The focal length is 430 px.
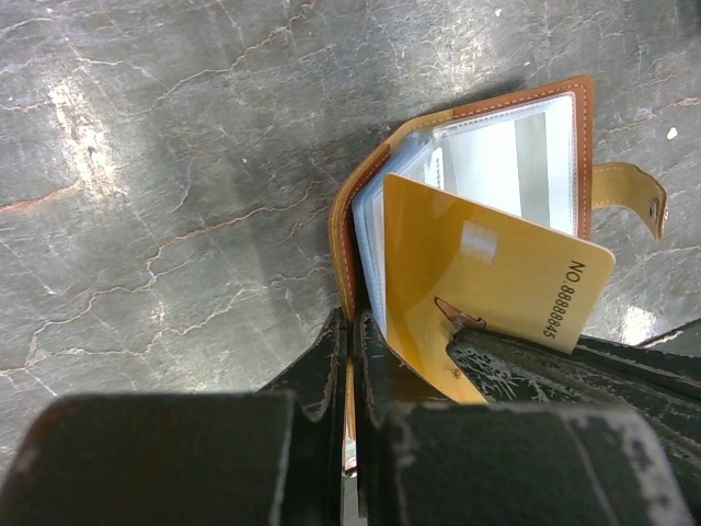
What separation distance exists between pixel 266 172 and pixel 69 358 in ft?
0.339

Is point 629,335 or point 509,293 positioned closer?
point 509,293

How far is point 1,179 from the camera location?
0.435 feet

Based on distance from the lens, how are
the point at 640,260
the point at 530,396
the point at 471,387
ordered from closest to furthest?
the point at 530,396
the point at 471,387
the point at 640,260

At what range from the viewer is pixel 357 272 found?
0.130 metres

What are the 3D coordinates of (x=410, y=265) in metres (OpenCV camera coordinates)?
(0.015, 0.000, 0.123)

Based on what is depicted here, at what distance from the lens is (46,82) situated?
0.127m

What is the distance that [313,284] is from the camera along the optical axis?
0.188 metres

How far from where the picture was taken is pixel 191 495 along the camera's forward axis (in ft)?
0.096

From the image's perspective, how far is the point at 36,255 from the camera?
0.473ft

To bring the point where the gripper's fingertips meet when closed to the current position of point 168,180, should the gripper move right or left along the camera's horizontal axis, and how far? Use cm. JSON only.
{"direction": "left", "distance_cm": 6.4}

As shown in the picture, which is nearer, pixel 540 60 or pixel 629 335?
pixel 540 60

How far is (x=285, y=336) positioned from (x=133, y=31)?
0.127 m

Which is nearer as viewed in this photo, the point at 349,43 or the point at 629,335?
the point at 349,43

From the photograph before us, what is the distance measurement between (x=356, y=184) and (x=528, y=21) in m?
0.114

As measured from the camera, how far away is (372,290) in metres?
0.132

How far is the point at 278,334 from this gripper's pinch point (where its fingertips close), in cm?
5.5

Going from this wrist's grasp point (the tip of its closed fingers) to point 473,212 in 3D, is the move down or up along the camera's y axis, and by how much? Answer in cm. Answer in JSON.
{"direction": "up", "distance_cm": 3.2}

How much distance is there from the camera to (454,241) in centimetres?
10.9

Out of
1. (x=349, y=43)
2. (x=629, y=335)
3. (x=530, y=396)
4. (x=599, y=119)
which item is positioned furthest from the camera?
(x=629, y=335)

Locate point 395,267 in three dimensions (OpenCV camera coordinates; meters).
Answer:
(0.011, 0.001, 0.126)

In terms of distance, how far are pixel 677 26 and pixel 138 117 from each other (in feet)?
0.809

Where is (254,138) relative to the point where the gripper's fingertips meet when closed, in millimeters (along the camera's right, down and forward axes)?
(-35, -65, 6)

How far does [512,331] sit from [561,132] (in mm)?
102

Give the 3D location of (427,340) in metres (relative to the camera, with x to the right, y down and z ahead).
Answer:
(0.022, 0.024, 0.134)

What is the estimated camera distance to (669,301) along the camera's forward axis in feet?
0.980

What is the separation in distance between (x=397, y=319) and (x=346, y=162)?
0.070 m
